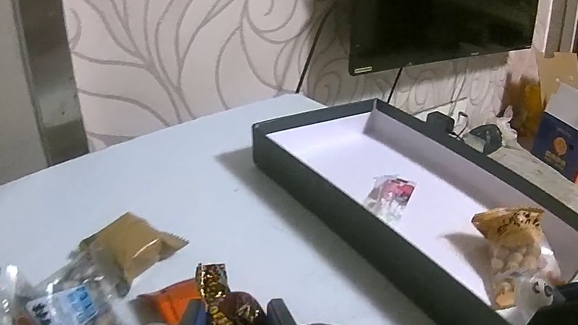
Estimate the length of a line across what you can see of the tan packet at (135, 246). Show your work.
Physical size ≈ 4.3 cm
Endpoints: (116, 219), (149, 266)
Size in pixels = √((149 - 116)² + (266 - 219)²) = 57 px
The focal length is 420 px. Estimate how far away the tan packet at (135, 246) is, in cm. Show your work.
Depth = focal length × physical size / size in pixels = 420 × 4.3 / 57 = 31.7 cm
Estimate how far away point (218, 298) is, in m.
0.163
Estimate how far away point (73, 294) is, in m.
0.248
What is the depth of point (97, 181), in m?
0.405
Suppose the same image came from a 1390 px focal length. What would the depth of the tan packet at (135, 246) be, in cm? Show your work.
Depth = focal length × physical size / size in pixels = 1390 × 4.3 / 57 = 104.9 cm
